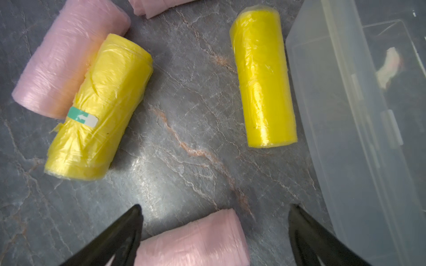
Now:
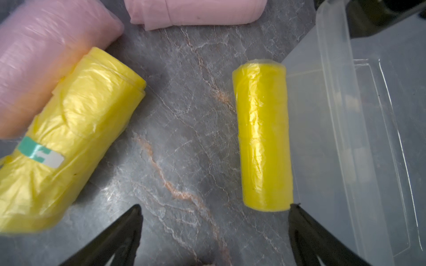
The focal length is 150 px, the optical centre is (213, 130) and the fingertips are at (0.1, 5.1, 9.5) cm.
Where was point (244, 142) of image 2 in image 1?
[243, 87]
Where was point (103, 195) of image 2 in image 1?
[132, 158]
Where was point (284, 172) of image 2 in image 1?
[283, 106]
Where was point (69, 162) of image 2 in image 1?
[102, 123]
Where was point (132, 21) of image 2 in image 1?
[135, 12]
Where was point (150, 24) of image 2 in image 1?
[149, 11]
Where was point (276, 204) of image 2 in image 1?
[279, 139]
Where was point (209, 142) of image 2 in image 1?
[214, 103]
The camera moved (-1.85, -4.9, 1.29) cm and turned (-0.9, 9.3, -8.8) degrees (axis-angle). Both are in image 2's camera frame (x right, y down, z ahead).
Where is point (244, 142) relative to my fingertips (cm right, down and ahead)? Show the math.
Match in image 1: (243, 87)
Lens distortion: small, but non-square pixels can throw off triangulation
Depth by eye ≈ 14.3 cm
Right of the camera = (x − centre x) × depth ÷ focal length = (244 − 213) × 14.3 ÷ 150 = 3.0 cm
Down from the camera = (y − centre y) × depth ÷ focal length = (142 − 130) × 14.3 ÷ 150 = 1.1 cm
Offset = (right, down, depth) − fingertips = (3.0, 1.1, 14.3) − (0.1, 5.1, 9.5) = (2.9, -4.0, 4.8) cm
Between the fingers? no
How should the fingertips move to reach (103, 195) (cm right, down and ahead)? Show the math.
Match in image 1: (132, 158)
Lens distortion: small
Without the rotation = (132, 158) rotated by (0.9, -9.3, 8.8) degrees = (94, 142)
Parallax in y = 142 − 195 = -53 px
Pixels from centre = 142 − 130 = 12 px
Depth = (focal length × move down − pixels from centre × move ahead) ÷ parallax = (150 × (-4.9) − 12 × 1.29) ÷ (-53) = (-735 − 15.48) ÷ (-53) = -750.48 ÷ (-53) = 14.2 cm
Right of the camera ≈ -10.5 cm
Down from the camera ≈ 5.8 cm
Offset = (right, down, depth) − fingertips = (-10.5, 5.8, 14.2) − (0.1, 5.1, 9.5) = (-10.6, 0.7, 4.7) cm
Between the fingers? no
